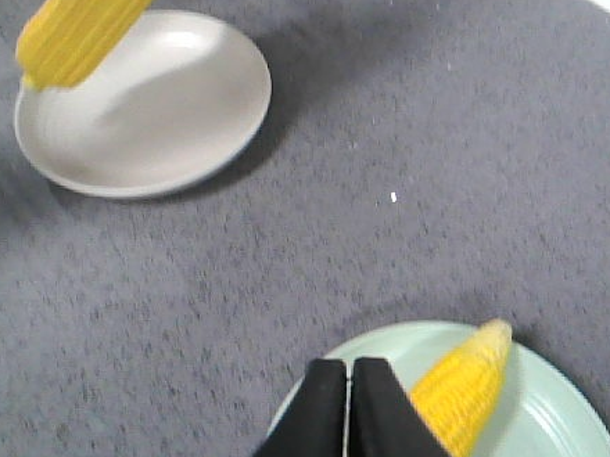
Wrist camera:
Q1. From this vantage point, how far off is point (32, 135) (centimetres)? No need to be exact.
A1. 54

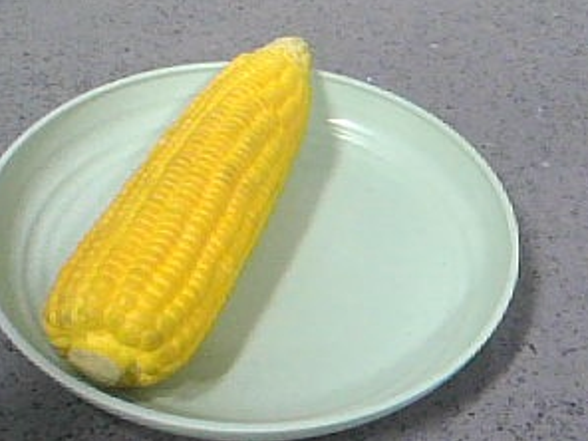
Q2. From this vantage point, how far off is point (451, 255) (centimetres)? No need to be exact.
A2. 37

